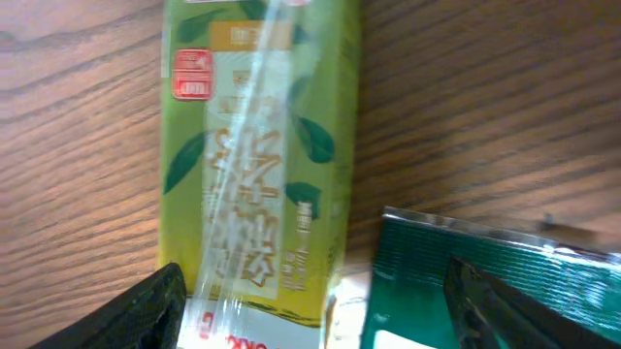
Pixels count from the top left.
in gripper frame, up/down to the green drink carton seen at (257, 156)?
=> 0.038 m up
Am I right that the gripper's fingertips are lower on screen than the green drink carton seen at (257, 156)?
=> yes
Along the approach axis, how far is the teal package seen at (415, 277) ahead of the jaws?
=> 0.017 m
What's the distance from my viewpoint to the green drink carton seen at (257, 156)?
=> 0.090 m
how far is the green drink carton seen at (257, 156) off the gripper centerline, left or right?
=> 0.014 m to the left
